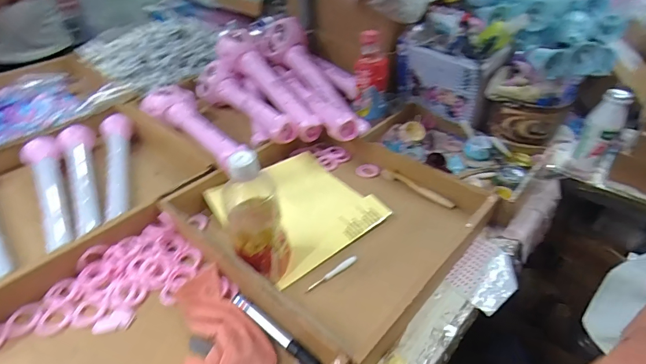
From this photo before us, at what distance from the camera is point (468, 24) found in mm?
729

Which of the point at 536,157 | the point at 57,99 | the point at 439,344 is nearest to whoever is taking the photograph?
the point at 439,344

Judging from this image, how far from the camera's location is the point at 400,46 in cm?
74.5

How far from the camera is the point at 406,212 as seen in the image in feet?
2.00

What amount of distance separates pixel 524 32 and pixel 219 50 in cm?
60.0

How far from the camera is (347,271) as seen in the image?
0.51 metres

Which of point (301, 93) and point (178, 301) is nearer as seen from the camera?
point (178, 301)

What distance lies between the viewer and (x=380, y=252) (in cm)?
53.6

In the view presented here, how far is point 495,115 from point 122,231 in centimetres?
65.6

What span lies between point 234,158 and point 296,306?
179 mm

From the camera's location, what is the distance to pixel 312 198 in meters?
0.62

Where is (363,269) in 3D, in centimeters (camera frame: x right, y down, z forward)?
(5.5, 11.9, 51.5)

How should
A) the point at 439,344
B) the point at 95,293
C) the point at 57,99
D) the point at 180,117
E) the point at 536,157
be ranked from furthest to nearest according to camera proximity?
the point at 57,99, the point at 180,117, the point at 536,157, the point at 95,293, the point at 439,344

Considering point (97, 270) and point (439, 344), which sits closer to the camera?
point (439, 344)

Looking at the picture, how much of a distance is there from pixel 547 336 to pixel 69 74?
1.40 m

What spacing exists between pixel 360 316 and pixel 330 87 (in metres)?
0.47

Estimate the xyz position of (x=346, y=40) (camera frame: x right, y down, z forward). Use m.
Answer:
(0.051, -0.300, 0.814)

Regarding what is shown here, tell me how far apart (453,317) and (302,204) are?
10.76 inches

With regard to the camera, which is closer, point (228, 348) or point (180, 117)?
point (228, 348)

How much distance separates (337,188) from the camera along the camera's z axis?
65.6 cm

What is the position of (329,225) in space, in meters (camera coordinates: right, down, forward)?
(0.011, 0.067, 0.580)

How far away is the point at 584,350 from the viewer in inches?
36.77

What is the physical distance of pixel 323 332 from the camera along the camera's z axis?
0.40 metres
